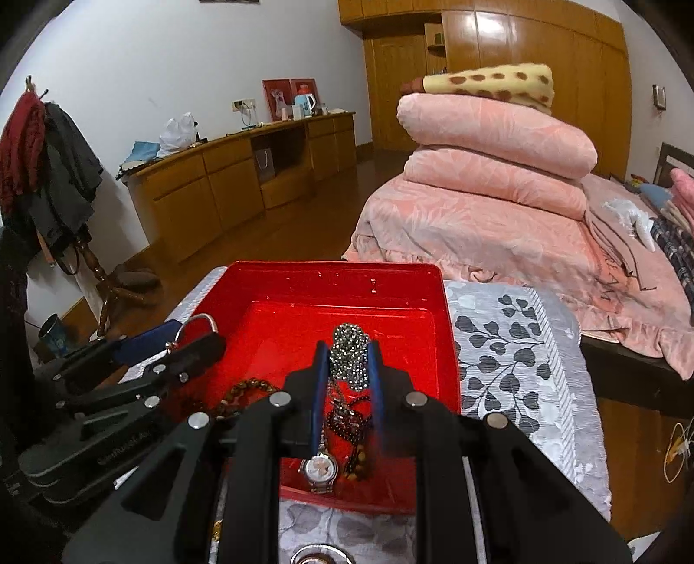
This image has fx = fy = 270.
The watch located at (320, 468) appears at a camera distance of 6.8 in.
By my estimate, the grey leaf-print cloth located at (512, 373) is 8.8 in from the camera.
From the viewpoint of this photo, the tray located at (447, 329) is 8.5 in away.
By my estimate, the spot at pixel (201, 186) is 52.3 in from the camera.
From where the picture was taken, the spot at pixel (343, 371) is about 4.6 in away.
Of the spot at pixel (352, 122) and the spot at pixel (413, 475), the shallower in depth is the spot at pixel (413, 475).
The camera's distance to the spot at pixel (479, 90) comes out to 22.5 in.
